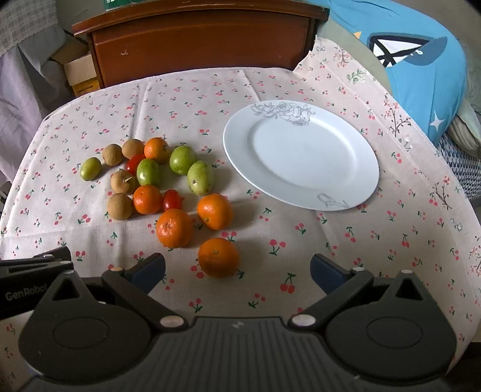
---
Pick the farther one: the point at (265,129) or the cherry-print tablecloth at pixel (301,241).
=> the point at (265,129)
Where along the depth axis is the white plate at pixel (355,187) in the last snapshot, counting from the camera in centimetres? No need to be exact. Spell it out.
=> twenty-four centimetres
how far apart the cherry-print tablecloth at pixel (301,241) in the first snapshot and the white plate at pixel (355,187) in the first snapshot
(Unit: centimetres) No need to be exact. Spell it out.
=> ten centimetres
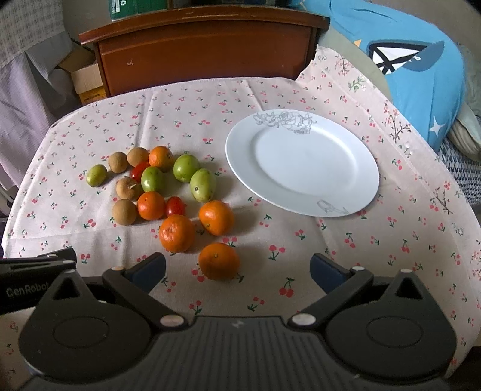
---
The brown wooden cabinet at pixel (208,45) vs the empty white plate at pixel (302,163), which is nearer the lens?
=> the empty white plate
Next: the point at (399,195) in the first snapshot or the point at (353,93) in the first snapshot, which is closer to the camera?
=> the point at (399,195) in the first snapshot
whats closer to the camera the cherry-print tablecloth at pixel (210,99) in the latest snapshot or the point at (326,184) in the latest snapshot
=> the point at (326,184) in the latest snapshot
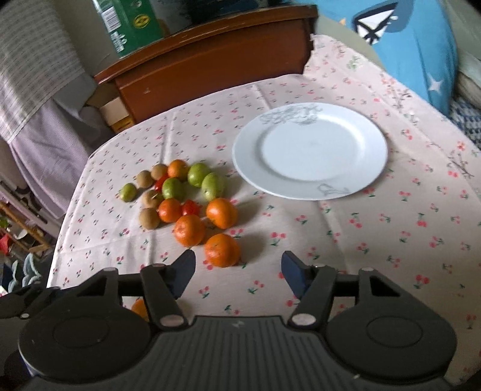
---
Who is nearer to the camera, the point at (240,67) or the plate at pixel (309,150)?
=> the plate at pixel (309,150)
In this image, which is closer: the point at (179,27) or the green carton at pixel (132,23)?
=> the green carton at pixel (132,23)
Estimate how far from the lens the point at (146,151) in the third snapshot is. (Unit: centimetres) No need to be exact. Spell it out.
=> forty centimetres
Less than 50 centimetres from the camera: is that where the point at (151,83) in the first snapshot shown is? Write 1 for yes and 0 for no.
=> 1
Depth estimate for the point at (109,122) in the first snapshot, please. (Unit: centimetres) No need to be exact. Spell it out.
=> thirty-one centimetres
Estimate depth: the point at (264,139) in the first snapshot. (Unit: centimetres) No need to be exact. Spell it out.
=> twenty-eight centimetres
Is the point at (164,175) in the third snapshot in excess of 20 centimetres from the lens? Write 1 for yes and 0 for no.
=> 1
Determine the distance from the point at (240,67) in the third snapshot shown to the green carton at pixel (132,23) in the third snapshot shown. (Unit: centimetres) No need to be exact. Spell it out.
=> twenty-six centimetres
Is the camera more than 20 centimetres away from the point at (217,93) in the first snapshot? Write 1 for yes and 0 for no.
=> 1
